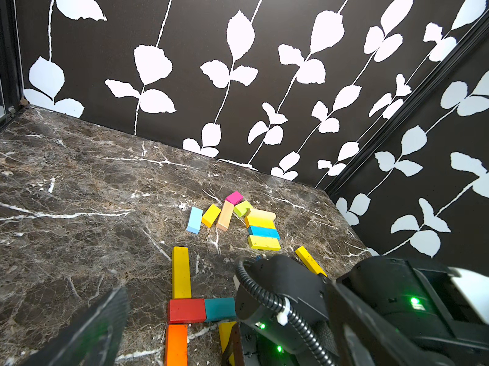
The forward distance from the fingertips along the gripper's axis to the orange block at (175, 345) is 10 centimetres.
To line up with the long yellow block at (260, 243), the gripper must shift right.
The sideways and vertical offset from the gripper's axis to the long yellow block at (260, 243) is 9 centimetres right and 29 centimetres down.
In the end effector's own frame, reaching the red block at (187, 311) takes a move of 6 centimetres left, 24 centimetres down and 14 centimetres forward.
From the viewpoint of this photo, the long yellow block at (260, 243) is 52 centimetres away.
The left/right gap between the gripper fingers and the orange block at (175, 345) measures 7 centimetres left.
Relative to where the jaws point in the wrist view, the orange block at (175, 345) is 24 centimetres down.
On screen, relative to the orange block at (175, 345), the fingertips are higher.
